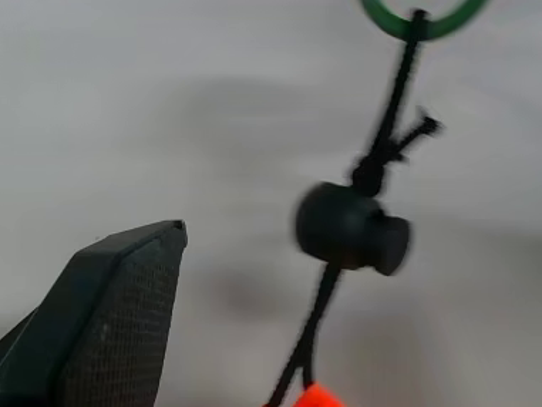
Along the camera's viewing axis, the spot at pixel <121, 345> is 3in out.
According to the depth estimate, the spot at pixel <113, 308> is 3in from the camera.
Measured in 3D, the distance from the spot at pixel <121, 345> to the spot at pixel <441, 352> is 3in.
